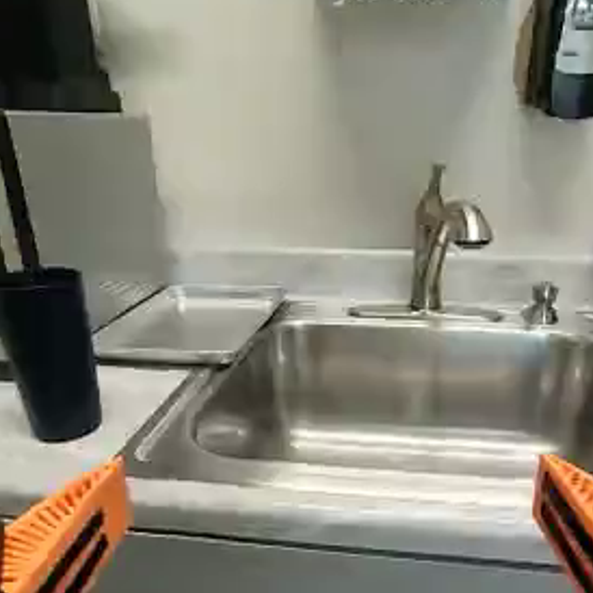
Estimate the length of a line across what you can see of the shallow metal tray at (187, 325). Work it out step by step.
Actual span ≈ 21.7 cm
Opposite edges: (109, 325), (262, 325)
Apparent span = 262 − 109 = 153 px
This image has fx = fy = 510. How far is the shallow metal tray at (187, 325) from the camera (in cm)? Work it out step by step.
Distance = focal length × actual span / apparent span = 510 × 21.7 / 153 = 72.3 cm
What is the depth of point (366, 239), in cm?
89.0
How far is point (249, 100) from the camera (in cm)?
82.7
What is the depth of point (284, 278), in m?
0.910
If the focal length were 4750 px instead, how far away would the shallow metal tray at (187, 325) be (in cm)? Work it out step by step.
Distance = focal length × actual span / apparent span = 4750 × 21.7 / 153 = 673.7 cm
